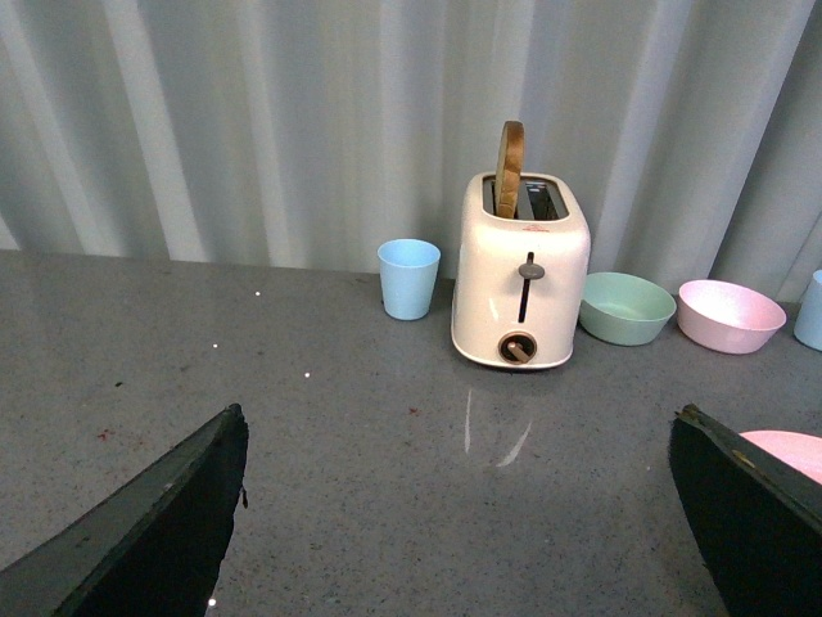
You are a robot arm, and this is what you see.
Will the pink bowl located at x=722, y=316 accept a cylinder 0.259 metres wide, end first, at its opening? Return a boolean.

false

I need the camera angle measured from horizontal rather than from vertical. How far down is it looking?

approx. 31°

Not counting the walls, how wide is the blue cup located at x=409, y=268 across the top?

approx. 0.073 metres

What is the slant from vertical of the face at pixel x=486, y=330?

approx. 0°

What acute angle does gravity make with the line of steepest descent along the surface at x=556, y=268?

approx. 8°

